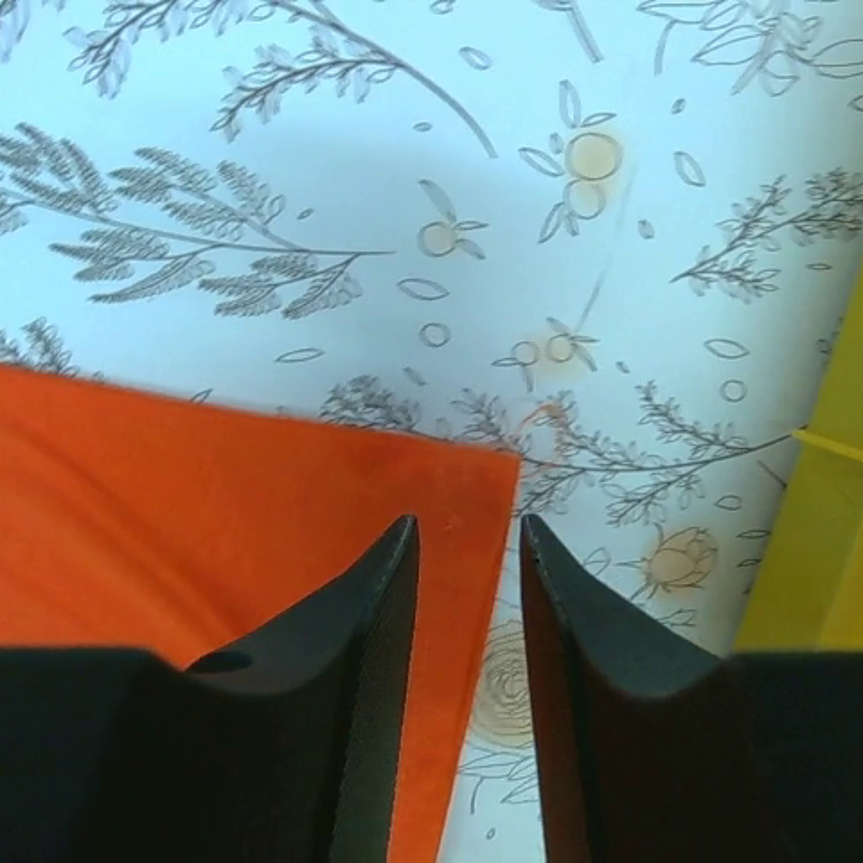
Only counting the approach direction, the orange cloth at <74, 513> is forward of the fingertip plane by 1.6 cm.
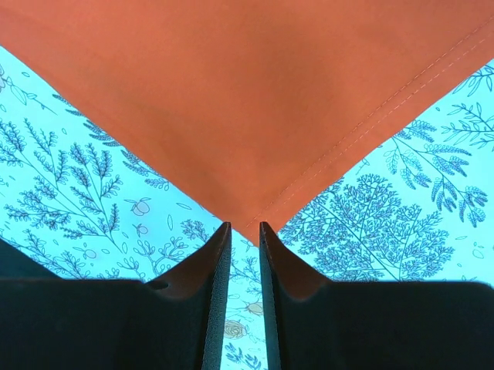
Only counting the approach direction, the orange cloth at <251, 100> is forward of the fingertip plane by 6.2 cm.
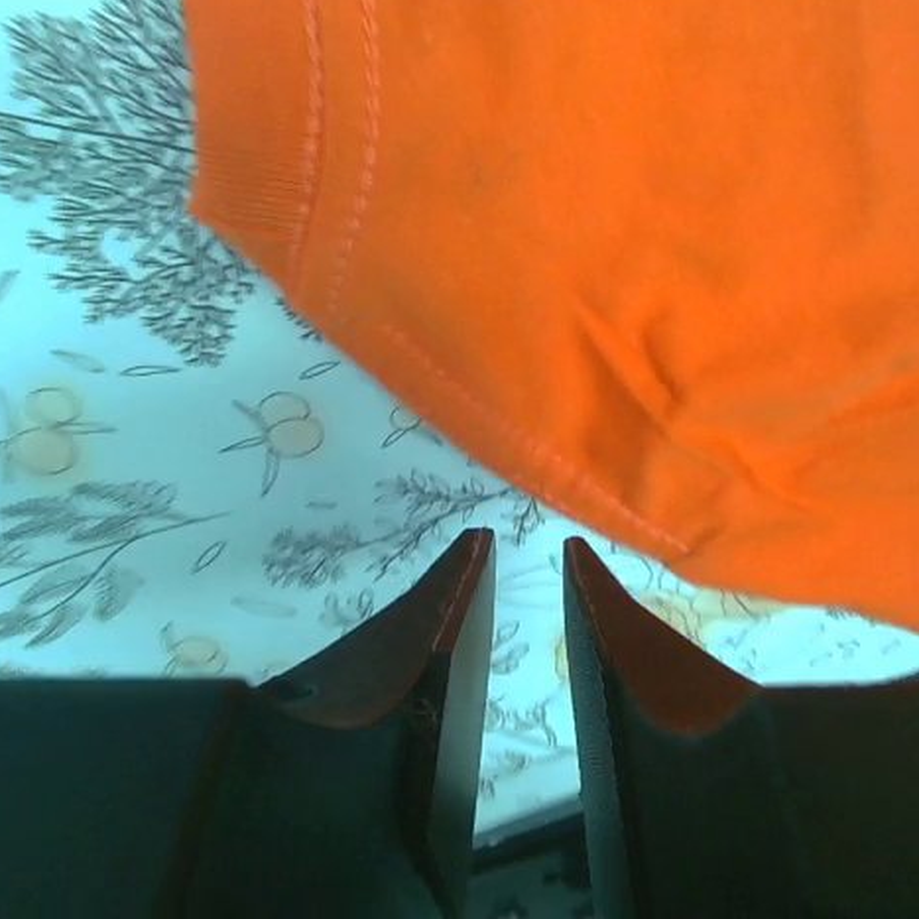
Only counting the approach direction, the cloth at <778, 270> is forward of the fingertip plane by 4.1 cm.
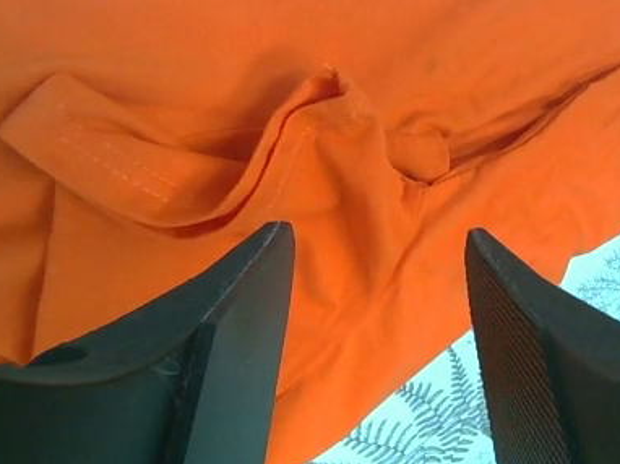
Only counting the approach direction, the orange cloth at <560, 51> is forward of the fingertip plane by 17.4 cm.
